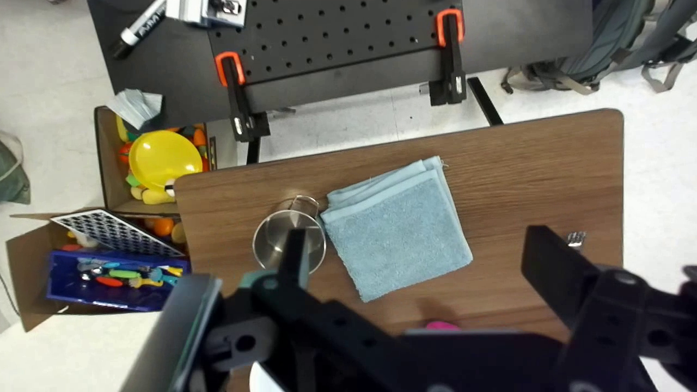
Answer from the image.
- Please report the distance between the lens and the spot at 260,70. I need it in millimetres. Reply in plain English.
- Measured from the camera, the spot at 260,70 is 527 millimetres away.
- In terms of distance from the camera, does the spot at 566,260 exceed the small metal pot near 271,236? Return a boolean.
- false
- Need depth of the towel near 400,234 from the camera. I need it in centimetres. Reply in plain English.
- The range from the camera to the towel near 400,234 is 57.3 centimetres.
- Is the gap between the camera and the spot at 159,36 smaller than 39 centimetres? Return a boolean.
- false
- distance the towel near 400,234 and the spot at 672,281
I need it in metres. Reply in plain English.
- Measured point to point, the towel near 400,234 and the spot at 672,281 are 1.320 metres apart.
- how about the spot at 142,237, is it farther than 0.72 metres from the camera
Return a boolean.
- true
